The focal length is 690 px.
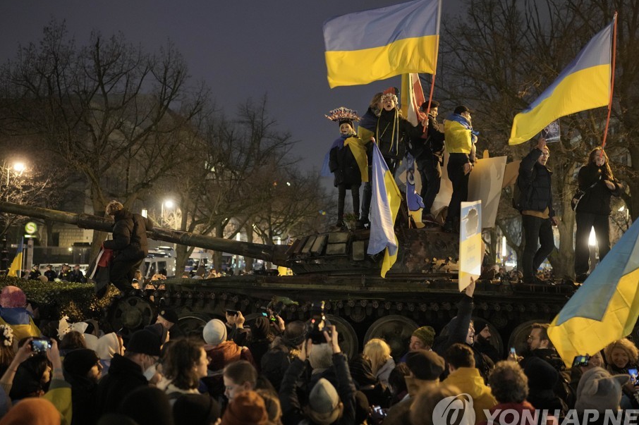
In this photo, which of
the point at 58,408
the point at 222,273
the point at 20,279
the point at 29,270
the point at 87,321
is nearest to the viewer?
the point at 58,408

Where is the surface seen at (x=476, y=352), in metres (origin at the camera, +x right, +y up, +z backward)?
(1.57, -1.41, -6.85)

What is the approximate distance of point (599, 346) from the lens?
6.46 meters

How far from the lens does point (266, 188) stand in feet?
119

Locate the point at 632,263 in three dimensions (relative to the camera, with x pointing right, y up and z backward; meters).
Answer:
(3.03, -0.49, -6.60)

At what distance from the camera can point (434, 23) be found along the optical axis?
11.0 m

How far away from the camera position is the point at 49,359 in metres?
4.72

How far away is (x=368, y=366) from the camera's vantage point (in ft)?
18.2

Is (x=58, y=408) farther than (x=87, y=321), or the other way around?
(x=87, y=321)

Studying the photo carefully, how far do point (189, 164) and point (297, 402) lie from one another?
28618 millimetres

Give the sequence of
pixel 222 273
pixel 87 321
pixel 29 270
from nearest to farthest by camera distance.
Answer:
pixel 87 321 → pixel 29 270 → pixel 222 273

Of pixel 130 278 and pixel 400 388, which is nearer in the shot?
pixel 400 388

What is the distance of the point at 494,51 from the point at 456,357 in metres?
21.2

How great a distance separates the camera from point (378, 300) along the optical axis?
1213cm

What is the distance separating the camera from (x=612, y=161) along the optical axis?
20793 mm

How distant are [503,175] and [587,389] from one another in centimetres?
829

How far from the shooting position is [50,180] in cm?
3504

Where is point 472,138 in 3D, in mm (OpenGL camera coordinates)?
(2955, 1433, -13235)

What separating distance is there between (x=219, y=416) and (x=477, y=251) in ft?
14.3

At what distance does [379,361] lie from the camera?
21.3 ft

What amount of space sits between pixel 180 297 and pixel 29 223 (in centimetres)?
1054

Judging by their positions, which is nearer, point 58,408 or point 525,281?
point 58,408

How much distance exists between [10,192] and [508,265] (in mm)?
54722
